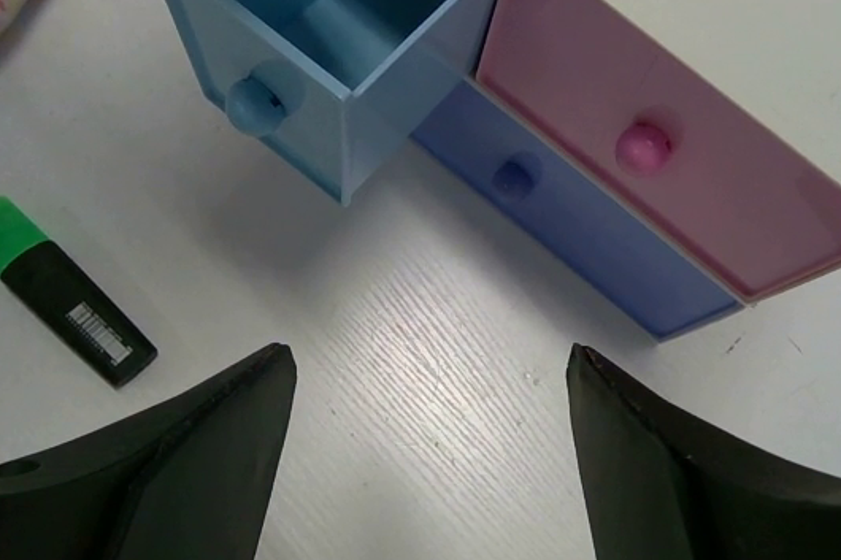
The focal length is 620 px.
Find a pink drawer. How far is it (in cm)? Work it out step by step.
Position in the image: (637, 119)
Edges: (497, 9), (825, 269)
Apparent size = √((825 − 497)² + (269 − 9)²) = 419 px
Actual size ≈ 14.8 cm
Depth = focal length × actual size / apparent size = 620 × 14.8 / 419 = 21.9 cm
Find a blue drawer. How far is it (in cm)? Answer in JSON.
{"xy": [472, 135], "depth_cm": 30.4}
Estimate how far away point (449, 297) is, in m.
0.322
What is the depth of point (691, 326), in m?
0.296
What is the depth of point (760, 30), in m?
0.198
